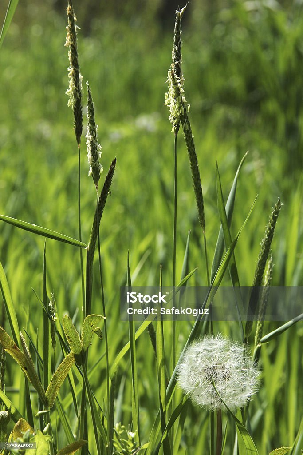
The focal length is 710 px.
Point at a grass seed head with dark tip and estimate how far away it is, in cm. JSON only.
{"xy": [261, 266], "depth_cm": 42.3}
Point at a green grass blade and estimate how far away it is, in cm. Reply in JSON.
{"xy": [133, 367], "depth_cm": 43.2}
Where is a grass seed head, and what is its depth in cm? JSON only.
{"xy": [92, 141], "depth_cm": 37.4}
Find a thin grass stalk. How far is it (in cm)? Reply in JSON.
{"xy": [79, 227], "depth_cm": 41.8}
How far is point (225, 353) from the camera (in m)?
0.44
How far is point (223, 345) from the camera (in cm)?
44.3
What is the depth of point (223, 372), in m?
0.43
